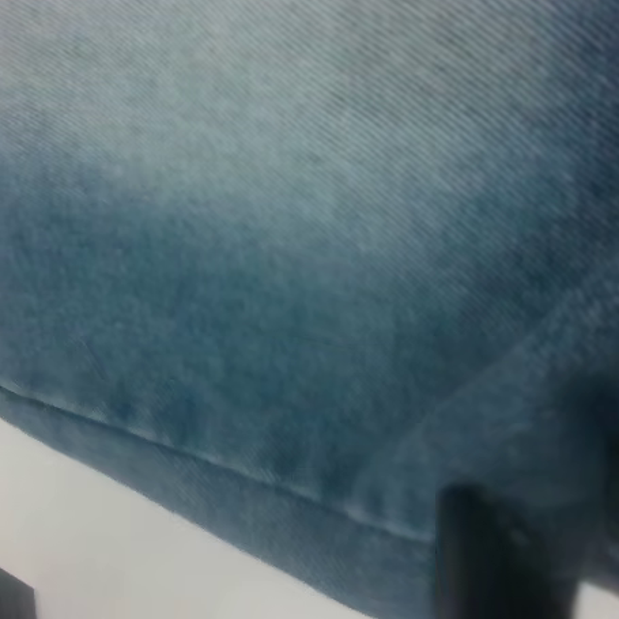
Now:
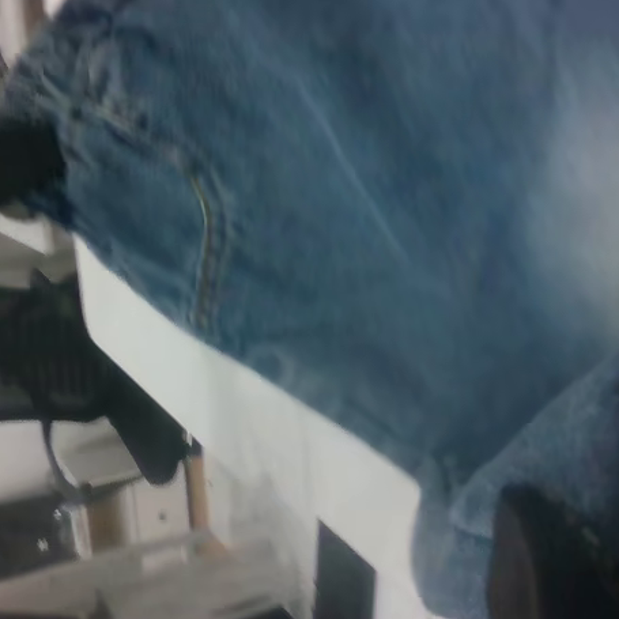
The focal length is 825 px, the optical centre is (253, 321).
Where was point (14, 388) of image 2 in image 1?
out of view
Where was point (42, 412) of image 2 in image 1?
out of view
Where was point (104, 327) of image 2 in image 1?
out of view
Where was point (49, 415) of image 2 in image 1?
out of view
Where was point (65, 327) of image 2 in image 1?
out of view
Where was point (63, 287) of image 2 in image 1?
out of view
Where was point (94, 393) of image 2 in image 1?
out of view
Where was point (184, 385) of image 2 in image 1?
out of view
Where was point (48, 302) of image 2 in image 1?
out of view
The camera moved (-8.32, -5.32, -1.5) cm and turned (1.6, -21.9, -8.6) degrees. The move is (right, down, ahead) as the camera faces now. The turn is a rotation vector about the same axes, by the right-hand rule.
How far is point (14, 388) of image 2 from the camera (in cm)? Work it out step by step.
Match in image 1: out of view, so can't triangulate
Estimated depth ≈ 223.8 cm
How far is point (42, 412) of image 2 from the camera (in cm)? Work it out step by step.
Match in image 1: out of view, so can't triangulate
Estimated depth ≈ 232.1 cm
